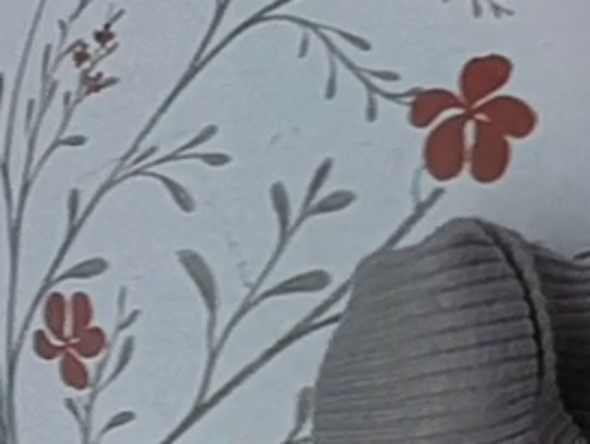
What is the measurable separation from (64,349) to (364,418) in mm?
70

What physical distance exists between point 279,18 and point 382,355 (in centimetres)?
6.6

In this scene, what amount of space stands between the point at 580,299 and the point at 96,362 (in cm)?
8.1

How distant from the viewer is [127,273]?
124 millimetres

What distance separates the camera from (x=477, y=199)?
0.348 feet

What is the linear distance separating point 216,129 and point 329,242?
1.07 inches

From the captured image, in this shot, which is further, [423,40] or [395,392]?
[423,40]

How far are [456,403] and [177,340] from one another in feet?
0.198

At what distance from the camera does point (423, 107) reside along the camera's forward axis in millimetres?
110

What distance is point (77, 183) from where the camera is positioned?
129 millimetres

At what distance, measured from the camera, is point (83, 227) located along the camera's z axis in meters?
0.128

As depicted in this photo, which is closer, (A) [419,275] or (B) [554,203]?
(A) [419,275]

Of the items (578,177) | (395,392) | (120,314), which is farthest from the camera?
(120,314)

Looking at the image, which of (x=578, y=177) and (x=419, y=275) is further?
(x=578, y=177)

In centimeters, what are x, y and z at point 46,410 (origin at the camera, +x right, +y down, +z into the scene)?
(-4.6, 3.3, 12.7)

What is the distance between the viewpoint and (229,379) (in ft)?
0.379

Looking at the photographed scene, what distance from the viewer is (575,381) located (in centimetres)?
8.2

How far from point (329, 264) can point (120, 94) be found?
4.9 cm

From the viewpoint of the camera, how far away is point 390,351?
7.5 centimetres

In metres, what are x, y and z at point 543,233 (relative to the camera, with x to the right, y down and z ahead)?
(0.036, 0.002, 0.103)

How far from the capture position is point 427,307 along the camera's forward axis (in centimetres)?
7.3

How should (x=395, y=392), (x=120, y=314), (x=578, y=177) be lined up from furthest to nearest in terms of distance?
(x=120, y=314) → (x=578, y=177) → (x=395, y=392)

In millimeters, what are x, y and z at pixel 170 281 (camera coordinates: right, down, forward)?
(-20, 10, 121)
